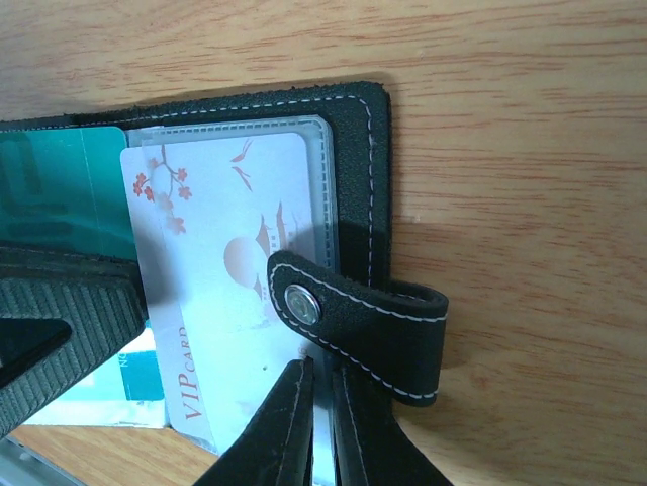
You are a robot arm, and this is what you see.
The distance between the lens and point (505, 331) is 7.8 cm.
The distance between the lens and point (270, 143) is 8.5 cm.
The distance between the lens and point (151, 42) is 10.3 cm.
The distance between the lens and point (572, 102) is 6.5 cm.
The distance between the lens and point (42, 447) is 19.4 cm.
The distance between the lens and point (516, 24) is 6.6 cm.
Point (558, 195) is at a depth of 6.9 cm.
